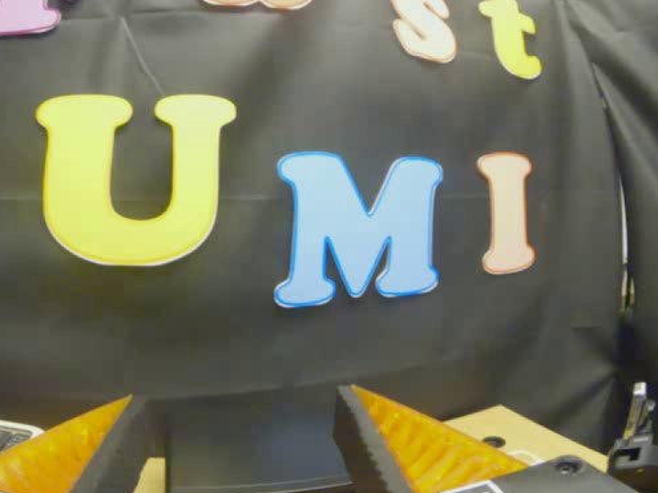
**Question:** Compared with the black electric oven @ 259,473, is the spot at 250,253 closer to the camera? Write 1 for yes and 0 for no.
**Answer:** 0

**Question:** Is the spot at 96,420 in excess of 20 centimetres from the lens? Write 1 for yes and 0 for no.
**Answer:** 0

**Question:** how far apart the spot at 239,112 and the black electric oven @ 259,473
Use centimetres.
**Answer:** Roughly 66.9 centimetres.

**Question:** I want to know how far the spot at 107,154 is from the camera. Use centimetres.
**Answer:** Roughly 63.8 centimetres from the viewpoint.

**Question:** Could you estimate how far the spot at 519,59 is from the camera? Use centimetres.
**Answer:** Its depth is about 100.0 centimetres.

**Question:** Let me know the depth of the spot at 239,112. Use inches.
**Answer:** Maybe 28.9 inches.

